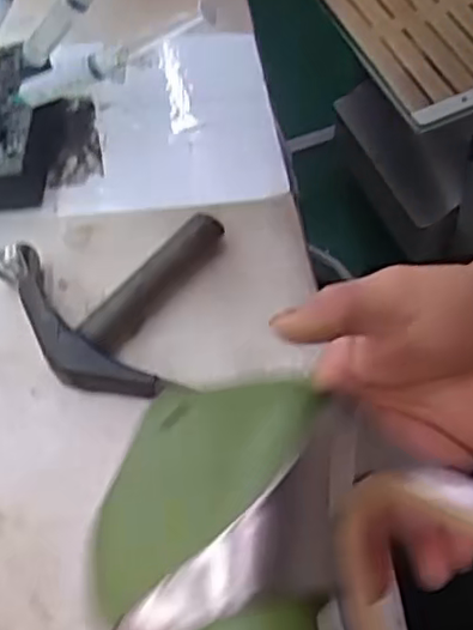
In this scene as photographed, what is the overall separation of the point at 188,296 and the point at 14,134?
16.4 centimetres

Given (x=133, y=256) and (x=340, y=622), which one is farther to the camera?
(x=133, y=256)

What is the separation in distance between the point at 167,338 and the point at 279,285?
0.264ft

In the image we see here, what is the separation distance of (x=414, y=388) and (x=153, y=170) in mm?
260

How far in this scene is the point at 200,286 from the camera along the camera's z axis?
1.529ft

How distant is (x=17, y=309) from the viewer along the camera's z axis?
18.18 inches

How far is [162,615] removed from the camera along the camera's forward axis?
232mm

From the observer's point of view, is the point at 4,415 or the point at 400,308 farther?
the point at 4,415

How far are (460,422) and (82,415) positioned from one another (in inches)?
8.21

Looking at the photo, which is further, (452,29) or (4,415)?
(452,29)

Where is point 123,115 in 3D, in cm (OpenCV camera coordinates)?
(-8.2, -14.6, 55.6)

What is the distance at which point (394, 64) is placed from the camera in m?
1.000

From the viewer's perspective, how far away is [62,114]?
0.562 m

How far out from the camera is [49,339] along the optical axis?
43.0 centimetres

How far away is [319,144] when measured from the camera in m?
1.394

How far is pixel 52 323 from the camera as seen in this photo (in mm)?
434

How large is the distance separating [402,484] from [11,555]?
22.4cm

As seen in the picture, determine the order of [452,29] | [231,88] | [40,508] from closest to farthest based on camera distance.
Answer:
[40,508], [231,88], [452,29]

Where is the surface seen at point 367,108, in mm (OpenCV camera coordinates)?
(229, -362, 1303)

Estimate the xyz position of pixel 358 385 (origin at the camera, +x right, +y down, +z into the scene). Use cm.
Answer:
(5.8, 3.3, 35.2)

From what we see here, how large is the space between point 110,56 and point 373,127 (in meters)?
0.899

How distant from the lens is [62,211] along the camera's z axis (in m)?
0.512

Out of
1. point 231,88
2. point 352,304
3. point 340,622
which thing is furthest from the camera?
point 231,88
